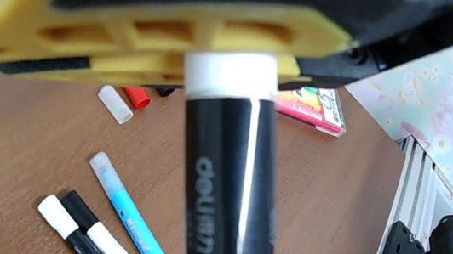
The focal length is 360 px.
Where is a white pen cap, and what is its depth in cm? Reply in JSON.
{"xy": [230, 74], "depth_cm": 4.8}
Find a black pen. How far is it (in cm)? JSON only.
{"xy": [230, 222], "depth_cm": 4.9}
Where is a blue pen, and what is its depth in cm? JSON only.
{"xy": [139, 234], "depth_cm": 25.7}
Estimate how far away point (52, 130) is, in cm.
27.3
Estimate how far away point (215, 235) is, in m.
0.050
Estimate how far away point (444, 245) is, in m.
0.281
